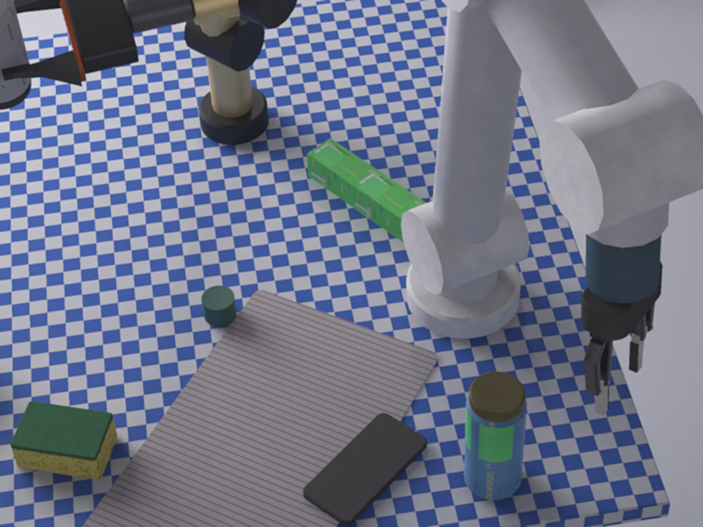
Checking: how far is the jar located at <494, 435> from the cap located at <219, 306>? 0.41 m
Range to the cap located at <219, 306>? 1.82 m
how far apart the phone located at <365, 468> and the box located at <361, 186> 0.41 m
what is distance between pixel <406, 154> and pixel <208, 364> 0.42 m
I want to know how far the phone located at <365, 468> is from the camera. 1.68 m
